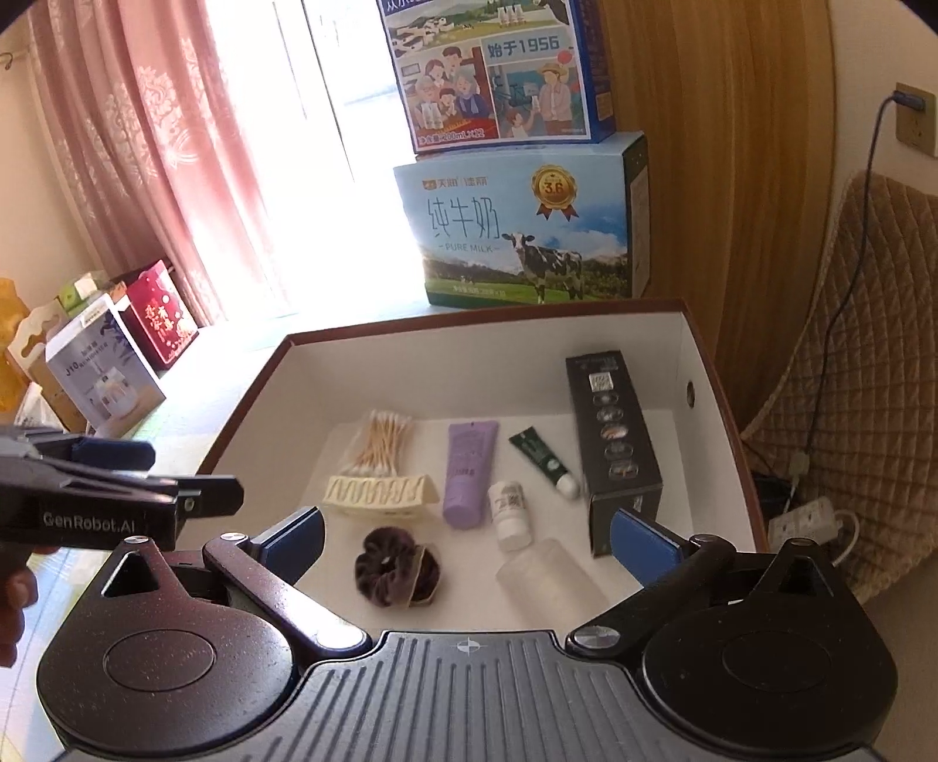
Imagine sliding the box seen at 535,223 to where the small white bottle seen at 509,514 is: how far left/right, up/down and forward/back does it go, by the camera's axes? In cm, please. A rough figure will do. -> 4 cm to the left, 27 cm down, 12 cm back
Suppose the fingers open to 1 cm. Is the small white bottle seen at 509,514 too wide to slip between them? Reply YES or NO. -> YES
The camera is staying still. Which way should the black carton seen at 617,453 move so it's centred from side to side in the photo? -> left
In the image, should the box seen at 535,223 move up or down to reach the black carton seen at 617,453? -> down
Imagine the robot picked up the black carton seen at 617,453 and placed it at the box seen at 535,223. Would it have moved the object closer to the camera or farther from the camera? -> farther
